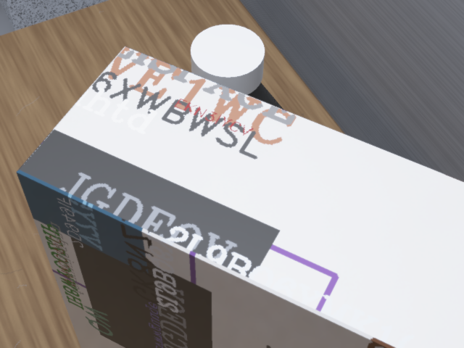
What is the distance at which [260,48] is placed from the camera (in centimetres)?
30.5

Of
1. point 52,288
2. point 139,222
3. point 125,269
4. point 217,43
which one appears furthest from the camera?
point 52,288

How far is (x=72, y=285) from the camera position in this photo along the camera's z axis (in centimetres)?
29.0

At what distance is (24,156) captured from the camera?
51.2 cm

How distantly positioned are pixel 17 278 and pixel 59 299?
1.21 inches

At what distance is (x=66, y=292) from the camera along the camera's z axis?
0.986ft

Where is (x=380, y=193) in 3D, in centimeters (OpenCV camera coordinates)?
(4.6, 0.6, 23.3)

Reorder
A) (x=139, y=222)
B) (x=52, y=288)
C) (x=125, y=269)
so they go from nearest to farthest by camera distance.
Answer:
1. (x=139, y=222)
2. (x=125, y=269)
3. (x=52, y=288)

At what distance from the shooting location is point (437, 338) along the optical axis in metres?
0.205

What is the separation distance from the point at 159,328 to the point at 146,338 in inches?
0.73

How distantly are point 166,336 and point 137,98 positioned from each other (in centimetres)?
9.1

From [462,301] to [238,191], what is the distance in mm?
74

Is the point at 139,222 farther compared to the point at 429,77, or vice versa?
the point at 429,77

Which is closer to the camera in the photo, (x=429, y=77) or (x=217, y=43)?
(x=217, y=43)

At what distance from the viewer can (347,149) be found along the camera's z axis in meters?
0.243

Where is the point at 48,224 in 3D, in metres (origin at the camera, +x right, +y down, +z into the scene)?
(-0.063, 0.017, 0.256)

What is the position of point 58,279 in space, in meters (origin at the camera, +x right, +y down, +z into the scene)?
(-0.068, 0.041, 0.293)

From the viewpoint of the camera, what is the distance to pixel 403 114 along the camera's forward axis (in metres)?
0.508

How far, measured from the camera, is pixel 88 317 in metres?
0.310

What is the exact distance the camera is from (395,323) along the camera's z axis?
207mm

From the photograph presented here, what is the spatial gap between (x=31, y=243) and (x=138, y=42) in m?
0.188

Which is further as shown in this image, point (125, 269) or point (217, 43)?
point (217, 43)

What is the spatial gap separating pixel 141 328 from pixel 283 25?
1.283 feet
